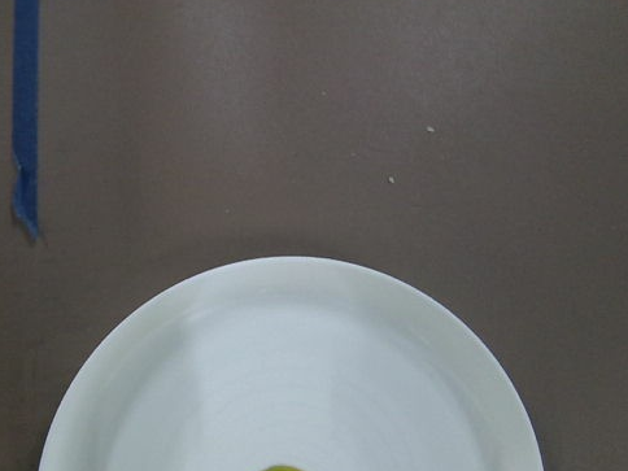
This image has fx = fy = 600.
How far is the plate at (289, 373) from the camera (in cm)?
21.8
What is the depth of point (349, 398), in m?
0.235
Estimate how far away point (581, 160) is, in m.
0.253
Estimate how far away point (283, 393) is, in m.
0.233
